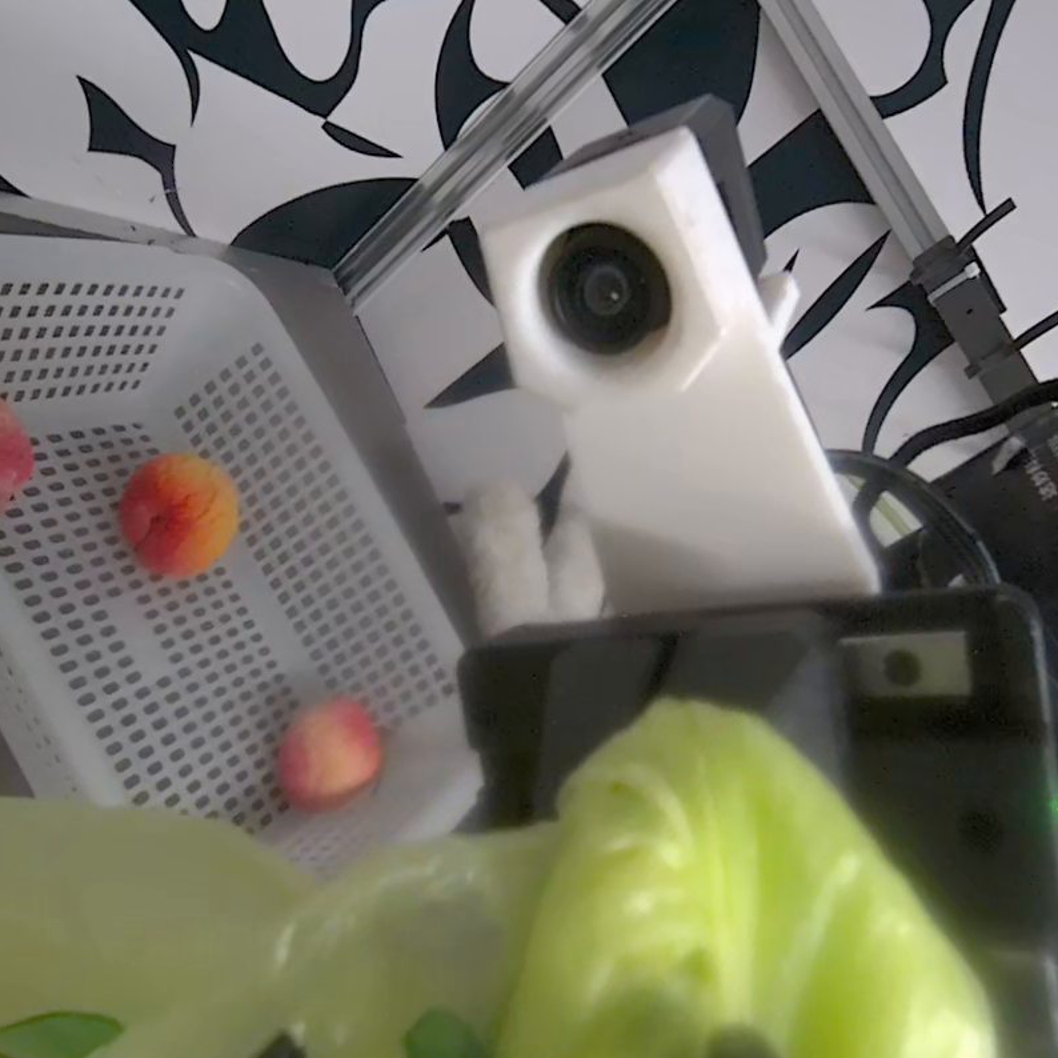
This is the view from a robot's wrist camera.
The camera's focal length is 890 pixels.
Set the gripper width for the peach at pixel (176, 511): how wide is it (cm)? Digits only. 6.5
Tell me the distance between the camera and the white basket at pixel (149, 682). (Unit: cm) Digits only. 51.1
